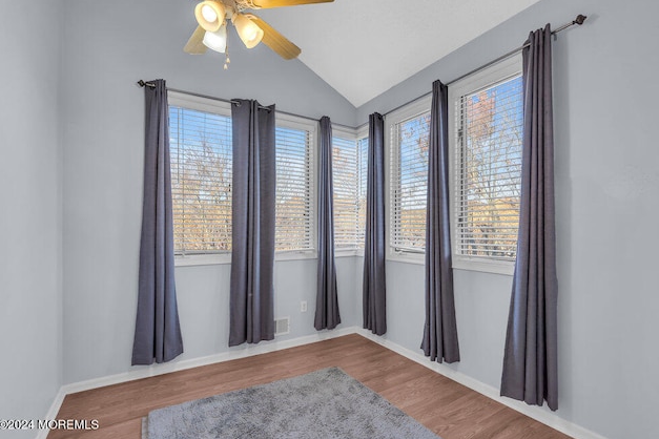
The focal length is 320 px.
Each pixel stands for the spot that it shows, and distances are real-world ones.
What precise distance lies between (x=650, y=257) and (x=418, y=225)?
1.69 meters

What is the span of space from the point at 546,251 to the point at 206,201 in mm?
2770

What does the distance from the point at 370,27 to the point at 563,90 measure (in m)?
1.69

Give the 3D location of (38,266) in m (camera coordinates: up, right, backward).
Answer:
(-0.28, -1.76, -1.94)

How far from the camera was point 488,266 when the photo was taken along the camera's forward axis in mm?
2488

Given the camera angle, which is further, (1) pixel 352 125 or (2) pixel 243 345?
(1) pixel 352 125

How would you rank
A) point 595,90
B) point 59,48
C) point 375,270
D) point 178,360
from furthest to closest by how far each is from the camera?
point 375,270 → point 178,360 → point 59,48 → point 595,90

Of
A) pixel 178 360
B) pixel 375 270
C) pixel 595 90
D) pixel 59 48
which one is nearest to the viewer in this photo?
pixel 595 90

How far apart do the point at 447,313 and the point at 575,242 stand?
1091 millimetres

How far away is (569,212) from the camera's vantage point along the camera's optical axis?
2011mm

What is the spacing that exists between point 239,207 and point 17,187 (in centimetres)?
161

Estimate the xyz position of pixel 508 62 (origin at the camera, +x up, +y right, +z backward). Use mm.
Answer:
(1171, 1331, -2384)

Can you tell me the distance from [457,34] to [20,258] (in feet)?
10.8

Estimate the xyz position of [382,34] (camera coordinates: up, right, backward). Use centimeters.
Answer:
(169, 48, -292)

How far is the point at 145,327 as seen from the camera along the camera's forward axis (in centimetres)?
268

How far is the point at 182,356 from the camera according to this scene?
2930 millimetres

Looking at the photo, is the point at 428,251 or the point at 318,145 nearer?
the point at 428,251

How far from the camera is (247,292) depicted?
123 inches

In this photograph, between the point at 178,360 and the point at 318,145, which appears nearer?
the point at 178,360

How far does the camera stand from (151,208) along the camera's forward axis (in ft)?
8.89

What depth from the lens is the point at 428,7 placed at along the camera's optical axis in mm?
2528

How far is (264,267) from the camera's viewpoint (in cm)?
325

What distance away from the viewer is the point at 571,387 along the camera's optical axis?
1980 millimetres
